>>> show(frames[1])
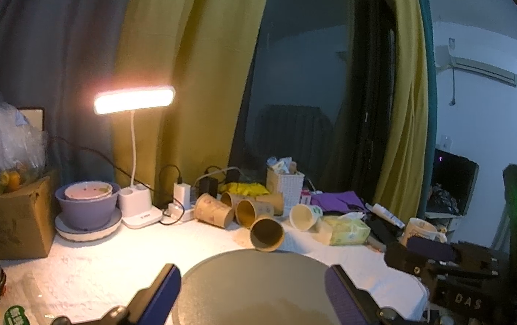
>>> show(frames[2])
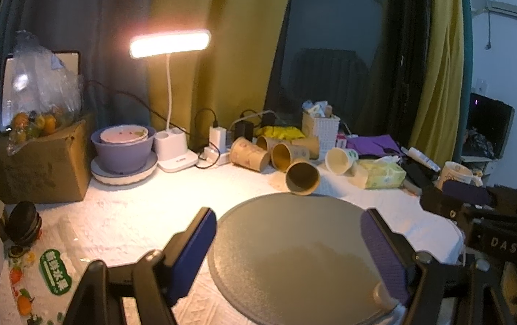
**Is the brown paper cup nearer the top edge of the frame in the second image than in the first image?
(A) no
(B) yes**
(B) yes

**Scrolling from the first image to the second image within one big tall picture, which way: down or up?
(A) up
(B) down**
(B) down

